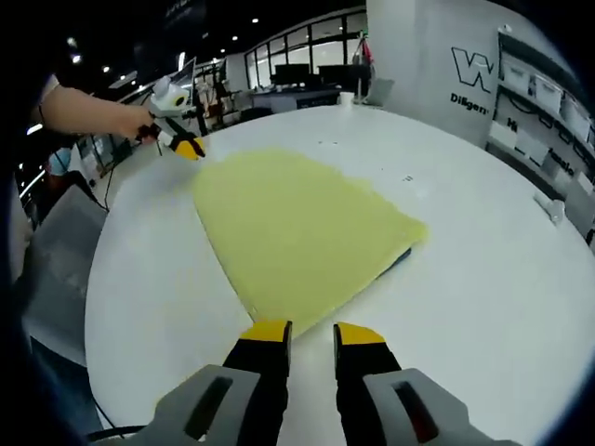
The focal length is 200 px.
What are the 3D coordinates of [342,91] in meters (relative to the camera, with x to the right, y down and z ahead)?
(0.427, -1.776, 1.994)

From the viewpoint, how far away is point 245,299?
0.164 meters

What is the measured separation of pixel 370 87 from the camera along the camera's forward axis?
1.915m

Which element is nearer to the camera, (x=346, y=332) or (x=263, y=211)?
(x=346, y=332)

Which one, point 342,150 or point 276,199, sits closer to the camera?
point 276,199

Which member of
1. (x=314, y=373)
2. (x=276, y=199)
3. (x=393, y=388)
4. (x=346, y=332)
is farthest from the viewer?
(x=276, y=199)

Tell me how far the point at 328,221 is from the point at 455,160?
0.422 m

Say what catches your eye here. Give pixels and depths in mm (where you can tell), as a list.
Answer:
- dark strip (400, 260): 184 mm
- yellow garment (297, 232): 217 mm
- grey chair (56, 251)

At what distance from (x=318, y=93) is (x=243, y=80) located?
4187 millimetres

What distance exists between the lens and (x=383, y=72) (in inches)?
67.73

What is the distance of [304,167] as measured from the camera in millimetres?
330

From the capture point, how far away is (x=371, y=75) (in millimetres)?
1819

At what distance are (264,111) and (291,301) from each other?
2.795m

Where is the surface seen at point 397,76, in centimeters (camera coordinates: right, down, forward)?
(108.0, -189.9, 165.1)

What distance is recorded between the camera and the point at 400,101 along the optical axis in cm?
185.9

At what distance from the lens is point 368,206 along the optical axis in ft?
0.795

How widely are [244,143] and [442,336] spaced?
57.2cm

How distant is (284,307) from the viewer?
156 mm
